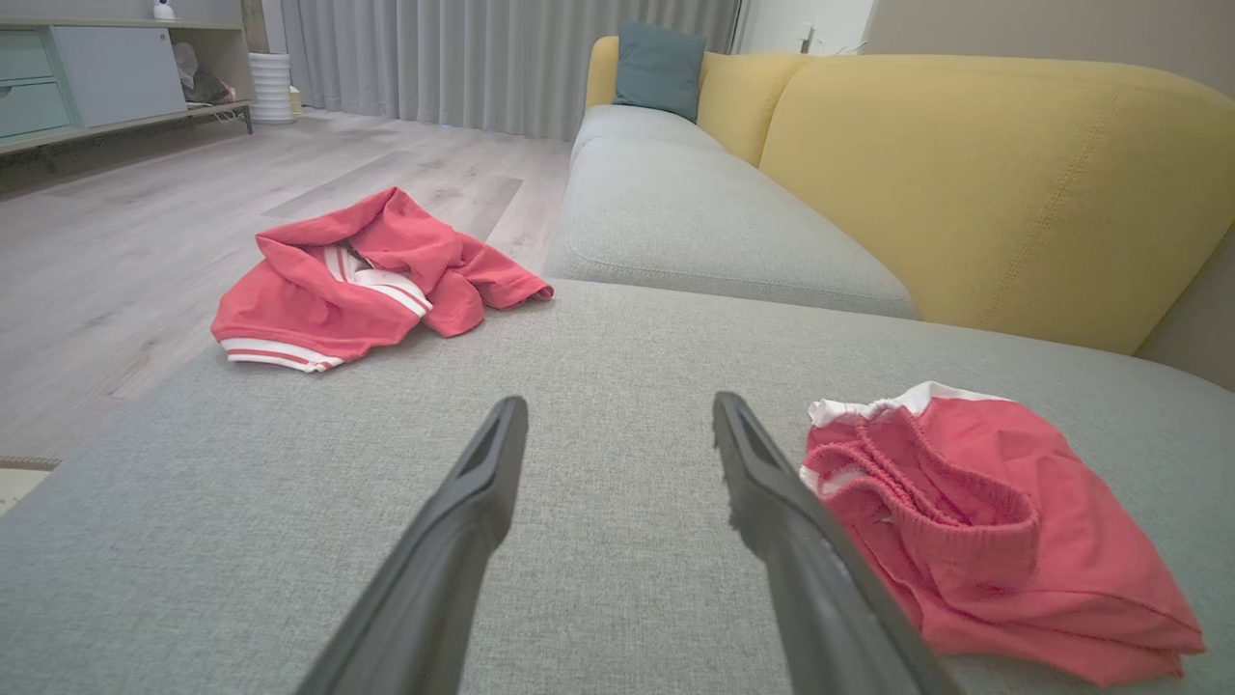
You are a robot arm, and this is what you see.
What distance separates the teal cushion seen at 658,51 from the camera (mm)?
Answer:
2431 millimeters
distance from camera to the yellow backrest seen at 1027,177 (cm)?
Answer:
59.1 centimeters
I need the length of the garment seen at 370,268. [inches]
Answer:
7.7 inches
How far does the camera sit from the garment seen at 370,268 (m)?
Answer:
0.376 meters
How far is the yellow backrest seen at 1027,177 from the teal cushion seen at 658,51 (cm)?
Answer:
233.6 centimeters
